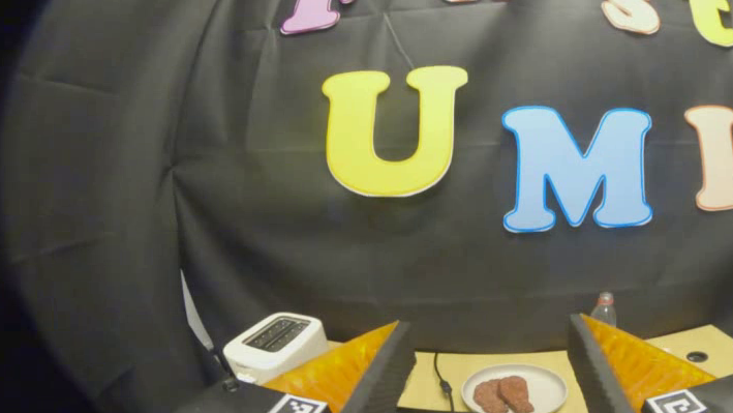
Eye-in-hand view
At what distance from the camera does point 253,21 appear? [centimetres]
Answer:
82.7
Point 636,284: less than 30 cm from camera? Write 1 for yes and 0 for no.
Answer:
0
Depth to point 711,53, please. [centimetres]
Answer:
38.6
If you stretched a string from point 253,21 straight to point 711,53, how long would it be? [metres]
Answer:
1.319
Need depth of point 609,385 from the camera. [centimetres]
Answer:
6.8
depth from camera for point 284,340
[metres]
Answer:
0.580
